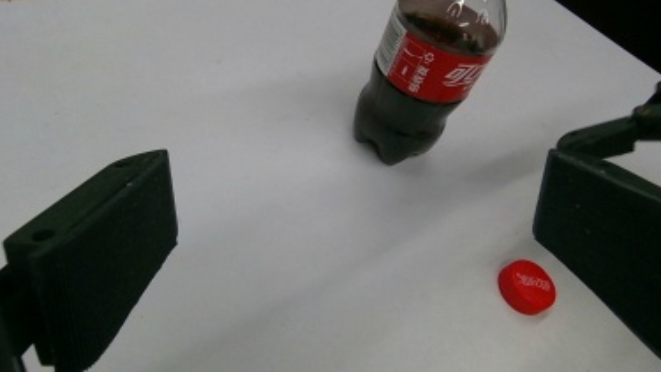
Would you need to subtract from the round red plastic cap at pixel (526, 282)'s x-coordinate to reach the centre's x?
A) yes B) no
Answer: A
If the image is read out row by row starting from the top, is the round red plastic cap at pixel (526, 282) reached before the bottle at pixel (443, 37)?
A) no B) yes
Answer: A
